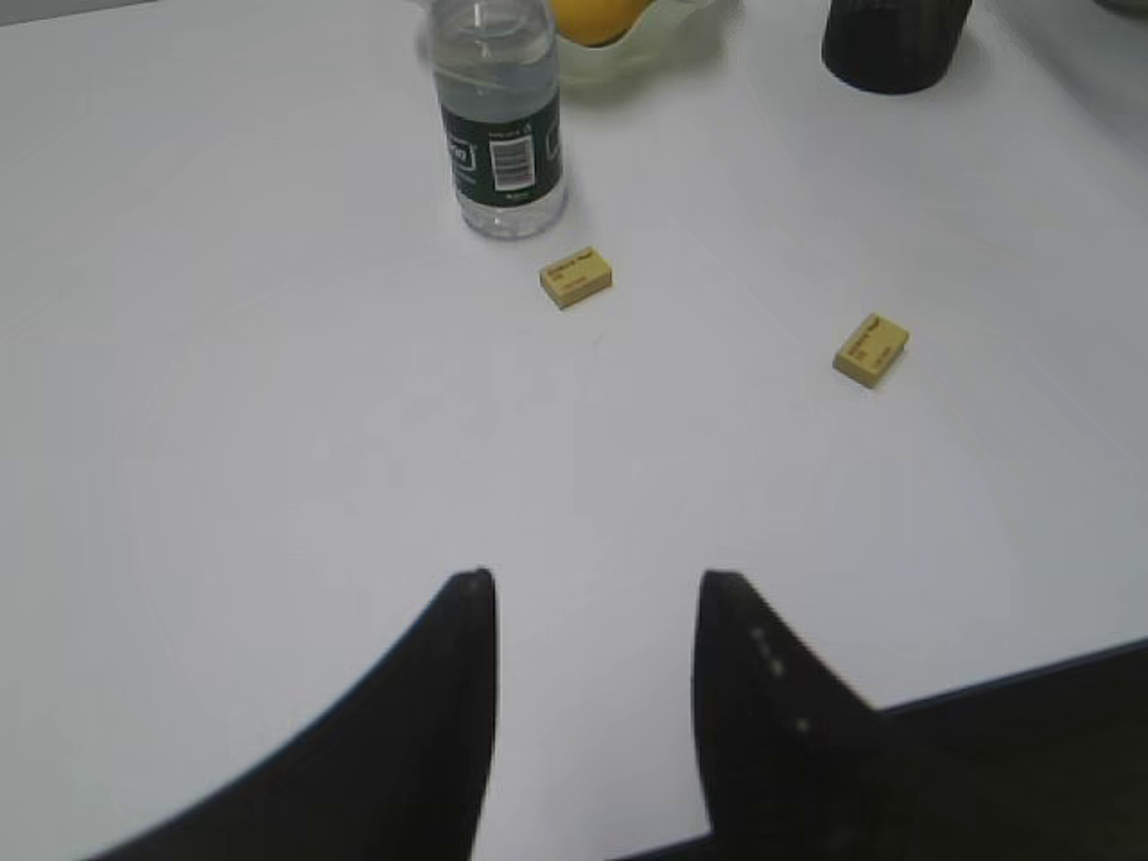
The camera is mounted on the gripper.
Next: overall length of the small yellow rectangular eraser at [870, 350]. around 34 mm
To grasp the small yellow rectangular eraser at [870, 350], what opening width is needed? around 21 mm
